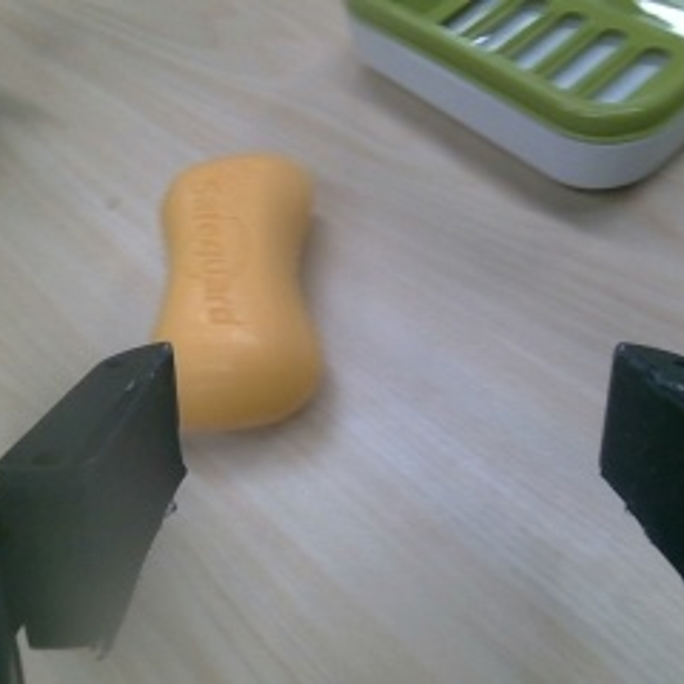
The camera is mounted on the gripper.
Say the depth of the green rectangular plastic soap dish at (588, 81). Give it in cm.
21
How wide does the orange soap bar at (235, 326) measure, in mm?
37
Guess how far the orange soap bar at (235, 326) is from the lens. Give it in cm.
16
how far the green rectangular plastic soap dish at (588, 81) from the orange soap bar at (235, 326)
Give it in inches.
6
